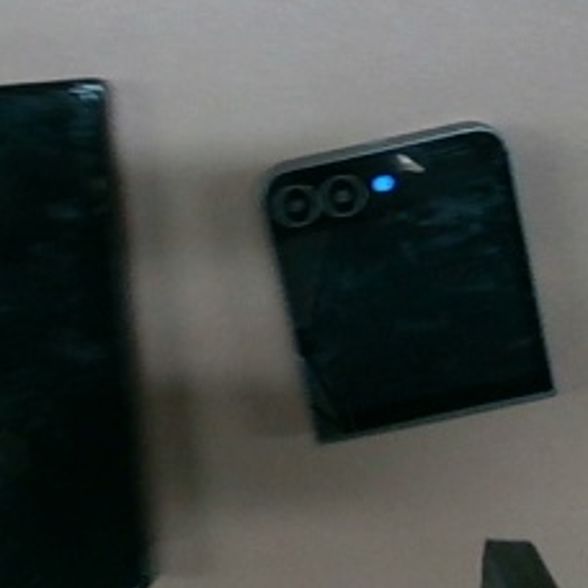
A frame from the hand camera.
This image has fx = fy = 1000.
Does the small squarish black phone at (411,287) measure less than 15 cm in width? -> yes
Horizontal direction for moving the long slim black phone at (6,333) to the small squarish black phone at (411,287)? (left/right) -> right
